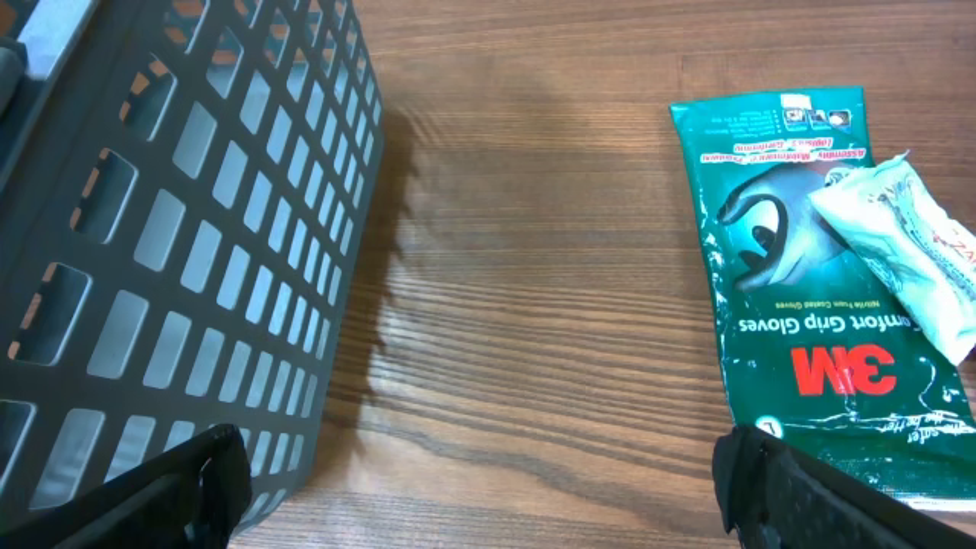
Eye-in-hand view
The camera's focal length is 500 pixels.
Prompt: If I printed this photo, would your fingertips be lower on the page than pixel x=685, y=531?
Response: No.

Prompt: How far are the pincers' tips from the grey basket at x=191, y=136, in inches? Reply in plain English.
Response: Around 6.3 inches, I'd say.

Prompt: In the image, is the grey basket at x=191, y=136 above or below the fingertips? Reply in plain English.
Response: The grey basket at x=191, y=136 appears above the fingertips in the image.

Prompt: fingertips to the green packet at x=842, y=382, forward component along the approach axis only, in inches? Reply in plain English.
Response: Estimated 6.7 inches.

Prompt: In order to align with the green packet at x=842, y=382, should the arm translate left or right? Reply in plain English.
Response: Right!

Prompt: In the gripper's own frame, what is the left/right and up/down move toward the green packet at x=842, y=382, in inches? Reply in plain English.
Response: Shift 8.5 inches to the right and 4.7 inches down.

